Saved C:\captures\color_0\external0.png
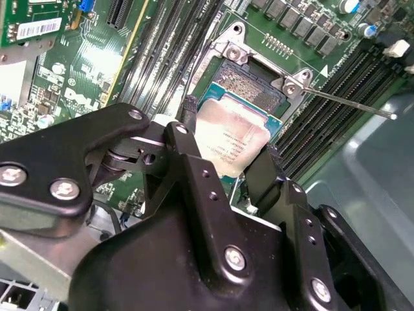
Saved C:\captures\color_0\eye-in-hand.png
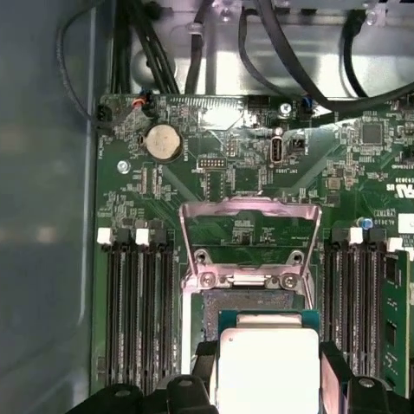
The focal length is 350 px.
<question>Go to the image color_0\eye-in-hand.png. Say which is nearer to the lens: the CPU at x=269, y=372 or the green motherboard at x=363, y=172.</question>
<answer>The CPU.</answer>
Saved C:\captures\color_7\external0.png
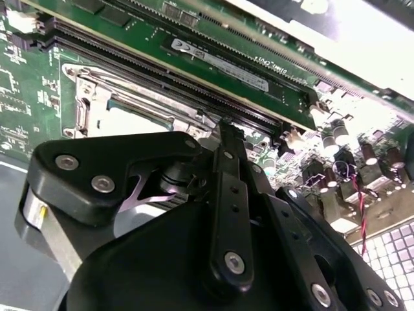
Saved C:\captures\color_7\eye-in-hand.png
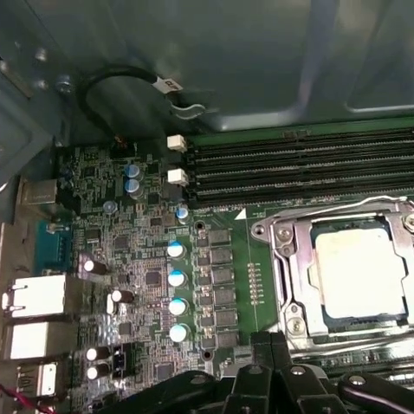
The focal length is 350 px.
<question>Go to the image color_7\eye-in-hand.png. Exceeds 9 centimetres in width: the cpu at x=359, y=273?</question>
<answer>No.</answer>
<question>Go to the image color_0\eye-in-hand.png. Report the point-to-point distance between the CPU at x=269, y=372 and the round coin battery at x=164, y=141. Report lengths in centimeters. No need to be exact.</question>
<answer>About 13 centimetres.</answer>
